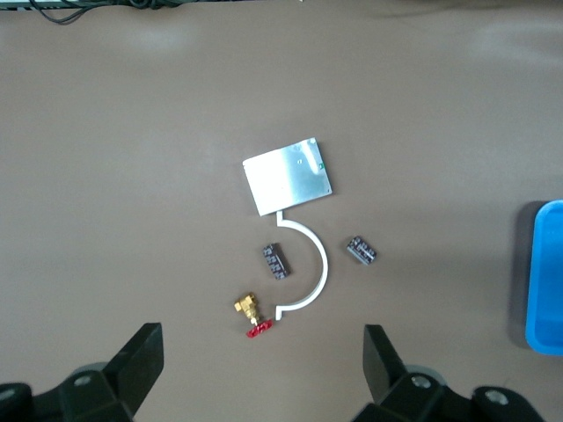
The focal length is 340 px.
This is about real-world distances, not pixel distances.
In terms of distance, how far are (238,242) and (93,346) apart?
14.58 inches

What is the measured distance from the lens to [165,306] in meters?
0.66

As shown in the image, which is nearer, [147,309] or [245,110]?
[245,110]

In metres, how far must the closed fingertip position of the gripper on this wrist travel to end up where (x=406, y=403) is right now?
0.08

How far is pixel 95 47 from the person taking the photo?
632 millimetres

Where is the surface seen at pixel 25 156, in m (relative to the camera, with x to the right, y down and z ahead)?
(-0.506, -0.115, 0.660)

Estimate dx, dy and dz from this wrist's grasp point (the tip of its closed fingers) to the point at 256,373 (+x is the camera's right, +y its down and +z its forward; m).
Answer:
(-0.043, 0.244, 0.491)

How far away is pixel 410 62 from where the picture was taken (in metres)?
0.58

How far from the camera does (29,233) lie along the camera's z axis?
2.204 ft

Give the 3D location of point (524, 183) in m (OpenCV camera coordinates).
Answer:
(0.416, -0.054, 0.584)

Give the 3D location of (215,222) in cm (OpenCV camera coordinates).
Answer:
(-12.9, 1.5, 63.8)

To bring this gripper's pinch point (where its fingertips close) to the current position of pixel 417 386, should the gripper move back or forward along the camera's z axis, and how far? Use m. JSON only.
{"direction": "back", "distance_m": 0.062}

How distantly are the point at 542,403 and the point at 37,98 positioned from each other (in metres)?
1.09

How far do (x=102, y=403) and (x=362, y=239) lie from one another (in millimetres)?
558

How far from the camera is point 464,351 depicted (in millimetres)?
617

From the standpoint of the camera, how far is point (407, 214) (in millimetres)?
606

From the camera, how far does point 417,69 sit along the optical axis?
0.58 meters

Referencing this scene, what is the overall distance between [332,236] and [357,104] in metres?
0.24

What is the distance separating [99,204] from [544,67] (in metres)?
0.83

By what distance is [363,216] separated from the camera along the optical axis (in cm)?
61.3

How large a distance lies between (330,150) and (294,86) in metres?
0.13

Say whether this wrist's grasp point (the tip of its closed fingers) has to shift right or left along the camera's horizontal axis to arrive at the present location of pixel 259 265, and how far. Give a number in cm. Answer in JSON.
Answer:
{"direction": "left", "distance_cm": 3.5}

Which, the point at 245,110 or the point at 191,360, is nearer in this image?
the point at 245,110

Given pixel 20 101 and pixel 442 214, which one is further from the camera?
pixel 20 101

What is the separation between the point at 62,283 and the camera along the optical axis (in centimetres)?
67.5
